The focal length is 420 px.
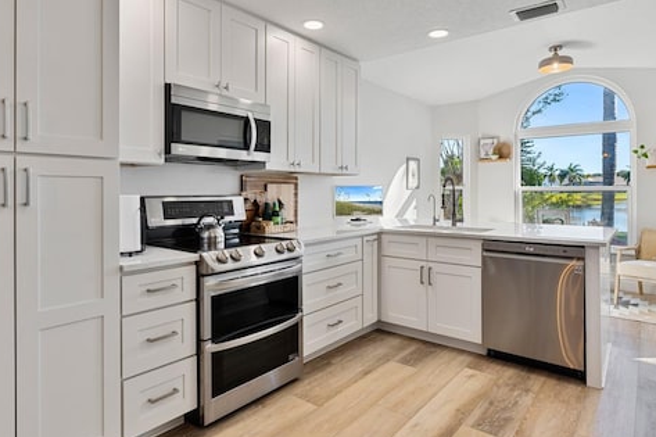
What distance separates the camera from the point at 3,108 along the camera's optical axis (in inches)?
57.7

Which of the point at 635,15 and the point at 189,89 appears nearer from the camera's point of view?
the point at 189,89

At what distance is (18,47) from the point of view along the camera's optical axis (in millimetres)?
1485

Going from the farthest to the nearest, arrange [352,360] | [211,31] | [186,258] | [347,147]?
[347,147], [352,360], [211,31], [186,258]

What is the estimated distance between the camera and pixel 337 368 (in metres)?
3.00

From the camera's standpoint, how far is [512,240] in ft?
9.69

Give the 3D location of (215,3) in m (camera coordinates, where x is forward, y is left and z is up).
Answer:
(2.51, 0.69, 1.33)

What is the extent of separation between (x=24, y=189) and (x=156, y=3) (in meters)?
1.27

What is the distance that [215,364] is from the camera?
2.21m

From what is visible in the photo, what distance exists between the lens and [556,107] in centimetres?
588

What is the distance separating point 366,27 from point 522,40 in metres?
2.11

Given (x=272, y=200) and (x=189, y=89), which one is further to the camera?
(x=272, y=200)

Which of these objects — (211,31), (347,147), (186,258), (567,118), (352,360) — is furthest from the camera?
(567,118)

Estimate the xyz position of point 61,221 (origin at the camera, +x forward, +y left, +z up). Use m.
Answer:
(1.65, 1.06, -0.01)

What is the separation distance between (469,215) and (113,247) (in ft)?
18.8

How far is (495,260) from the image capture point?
9.96 feet

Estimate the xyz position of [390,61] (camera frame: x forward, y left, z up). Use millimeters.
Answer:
(4552, -678, 1719)

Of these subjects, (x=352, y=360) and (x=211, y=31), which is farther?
(x=352, y=360)

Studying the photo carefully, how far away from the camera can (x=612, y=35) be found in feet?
13.4

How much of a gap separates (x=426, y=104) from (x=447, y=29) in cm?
346

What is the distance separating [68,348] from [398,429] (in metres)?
1.61

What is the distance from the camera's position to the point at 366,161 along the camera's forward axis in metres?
4.91

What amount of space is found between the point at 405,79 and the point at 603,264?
3.24 meters
